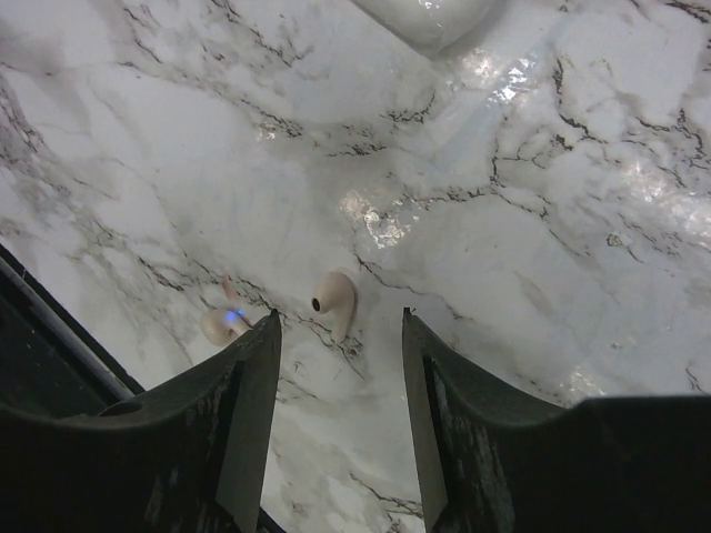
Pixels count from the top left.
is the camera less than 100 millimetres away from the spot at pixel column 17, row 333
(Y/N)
N.
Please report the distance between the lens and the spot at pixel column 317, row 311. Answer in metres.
Approximately 0.175 metres.
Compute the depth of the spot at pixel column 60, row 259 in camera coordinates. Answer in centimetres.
Approximately 24.5 centimetres.
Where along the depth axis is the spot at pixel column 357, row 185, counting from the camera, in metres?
Approximately 0.174 metres.
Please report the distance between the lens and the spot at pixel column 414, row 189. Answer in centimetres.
Approximately 16.6 centimetres.
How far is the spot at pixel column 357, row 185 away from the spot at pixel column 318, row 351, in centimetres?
Approximately 7.6 centimetres.
